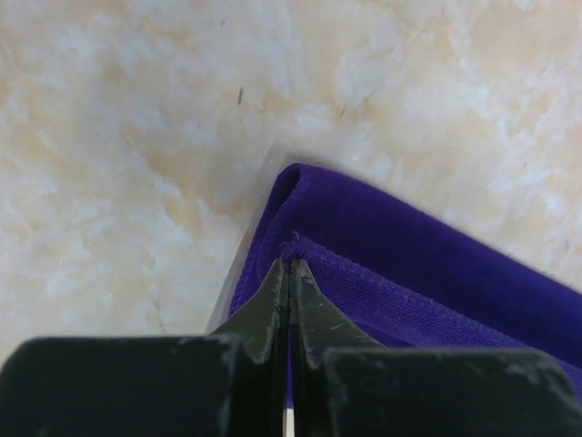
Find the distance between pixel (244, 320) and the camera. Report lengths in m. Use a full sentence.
Pixel (244, 320) appears at a camera distance of 0.088 meters.
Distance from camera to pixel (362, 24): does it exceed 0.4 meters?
no
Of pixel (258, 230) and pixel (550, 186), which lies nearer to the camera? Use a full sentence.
When pixel (258, 230) and pixel (550, 186) are compared by distance to the camera, the closer is pixel (258, 230).
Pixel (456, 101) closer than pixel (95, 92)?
no
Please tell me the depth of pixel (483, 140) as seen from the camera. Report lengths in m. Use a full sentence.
The estimated depth of pixel (483, 140) from the camera is 0.243 meters.
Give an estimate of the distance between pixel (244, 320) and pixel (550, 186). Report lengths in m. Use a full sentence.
As the crow flies, pixel (244, 320) to pixel (550, 186) is 0.266 meters.
